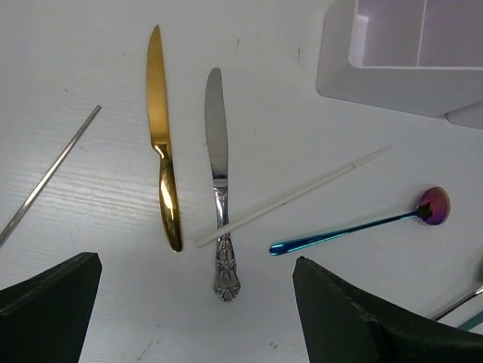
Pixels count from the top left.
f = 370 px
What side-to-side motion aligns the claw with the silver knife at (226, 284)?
right 0.022 meters
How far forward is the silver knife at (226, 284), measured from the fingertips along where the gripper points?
0.098 meters
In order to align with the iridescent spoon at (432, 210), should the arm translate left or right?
right
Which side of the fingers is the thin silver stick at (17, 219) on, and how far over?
left 0.173 meters
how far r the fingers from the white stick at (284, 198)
0.234 meters
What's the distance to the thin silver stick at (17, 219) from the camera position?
0.334 meters
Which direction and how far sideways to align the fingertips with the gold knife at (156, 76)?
left 0.046 meters
